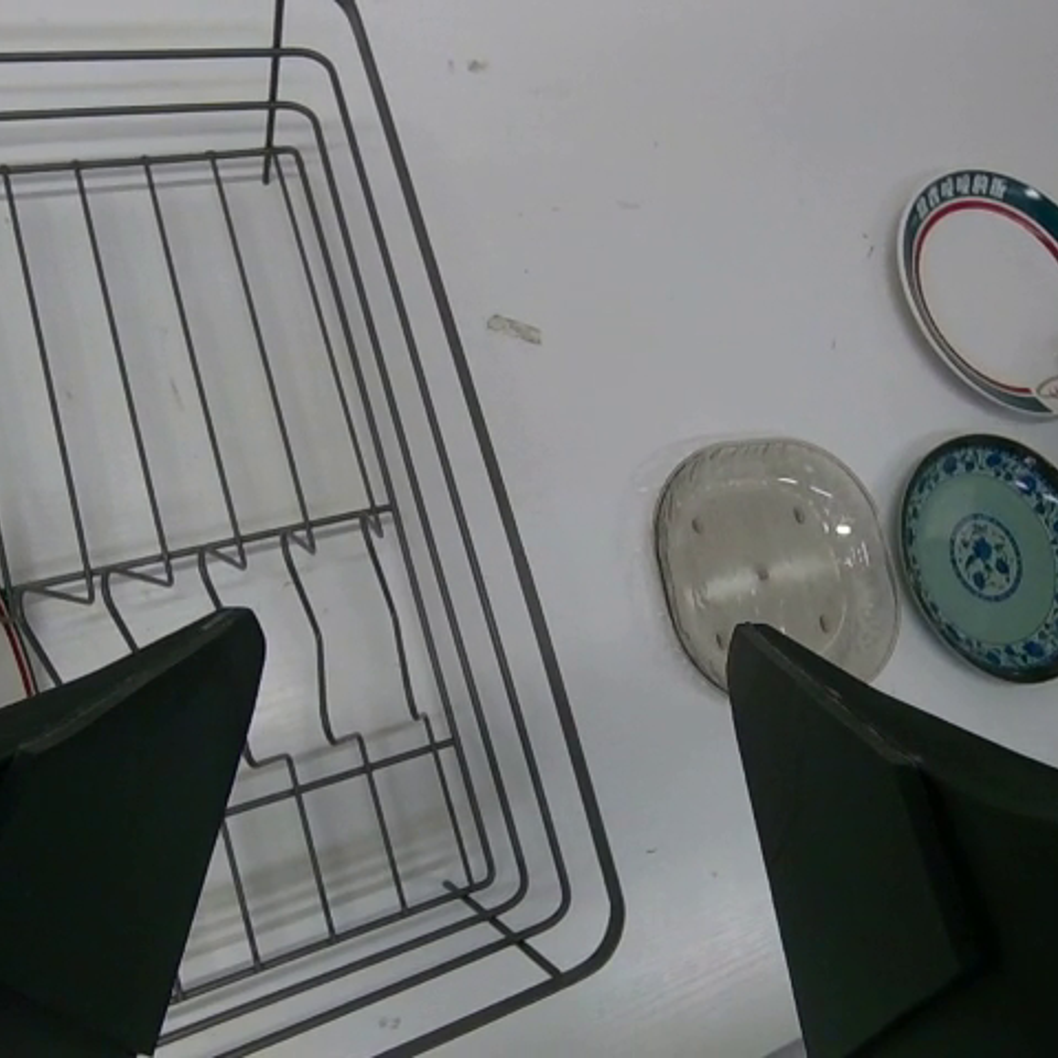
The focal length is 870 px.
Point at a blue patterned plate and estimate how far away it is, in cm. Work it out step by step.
Position in the image: (1001, 549)
Edge pixels: (955, 439), (1051, 678)
Span in pixels = sqrt((1051 - 955)^2 + (678 - 439)^2) = 258 px
Physical span: about 15.1 cm
Depth = focal length * physical span / span in pixels = 870 * 15.1 / 258 = 50.9 cm
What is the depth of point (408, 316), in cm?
45.0
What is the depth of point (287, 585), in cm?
39.9
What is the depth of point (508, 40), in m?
0.513
